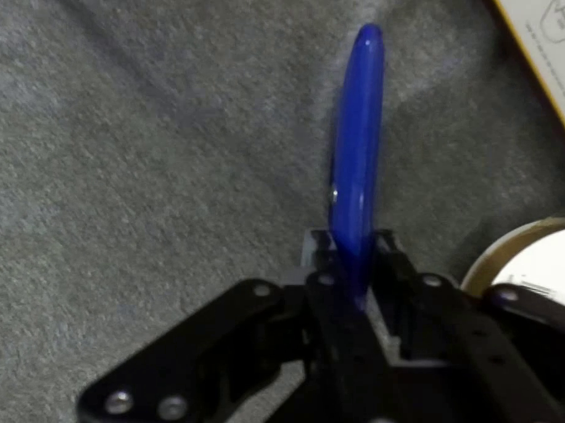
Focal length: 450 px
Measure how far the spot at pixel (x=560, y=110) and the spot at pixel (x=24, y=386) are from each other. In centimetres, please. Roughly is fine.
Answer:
27
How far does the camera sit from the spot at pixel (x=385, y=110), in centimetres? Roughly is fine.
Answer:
21
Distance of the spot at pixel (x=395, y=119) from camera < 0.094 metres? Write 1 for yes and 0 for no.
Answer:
0
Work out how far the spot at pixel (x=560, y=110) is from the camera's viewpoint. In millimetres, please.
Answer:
178
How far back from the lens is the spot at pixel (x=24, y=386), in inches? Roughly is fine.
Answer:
9
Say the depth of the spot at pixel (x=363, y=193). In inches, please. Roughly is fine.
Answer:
6
